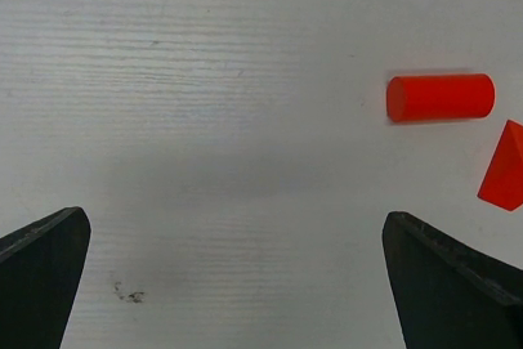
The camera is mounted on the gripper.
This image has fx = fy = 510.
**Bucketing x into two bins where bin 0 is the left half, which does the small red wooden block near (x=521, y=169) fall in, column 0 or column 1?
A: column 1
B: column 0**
A

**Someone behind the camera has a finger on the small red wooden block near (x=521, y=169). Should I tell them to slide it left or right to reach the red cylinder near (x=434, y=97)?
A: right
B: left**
B

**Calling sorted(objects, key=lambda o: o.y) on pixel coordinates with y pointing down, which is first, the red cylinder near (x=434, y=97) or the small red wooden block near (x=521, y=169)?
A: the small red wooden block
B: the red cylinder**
B

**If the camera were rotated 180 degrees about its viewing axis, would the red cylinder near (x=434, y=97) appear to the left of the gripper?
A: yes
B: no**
A

